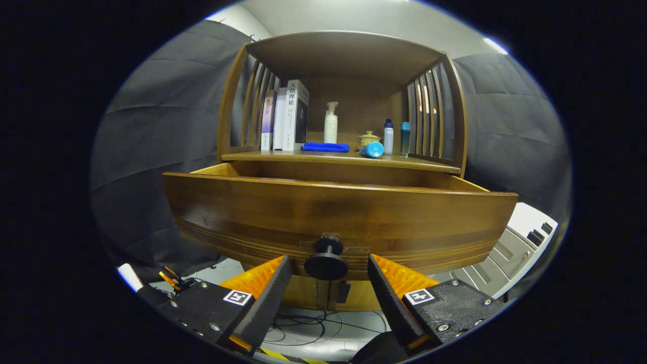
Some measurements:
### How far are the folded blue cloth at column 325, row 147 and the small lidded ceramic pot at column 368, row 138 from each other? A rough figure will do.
About 140 millimeters, straight-line.

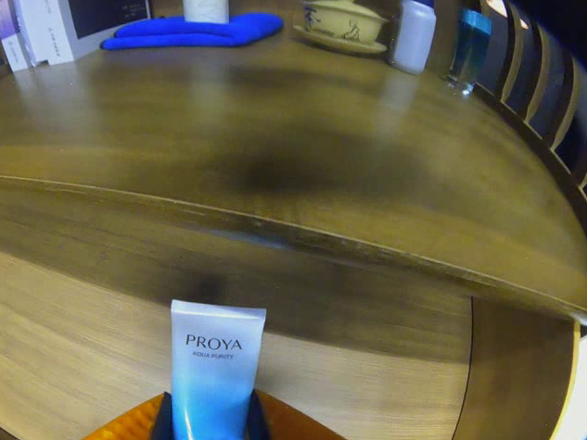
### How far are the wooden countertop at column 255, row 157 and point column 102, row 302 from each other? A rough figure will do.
About 150 millimeters, straight-line.

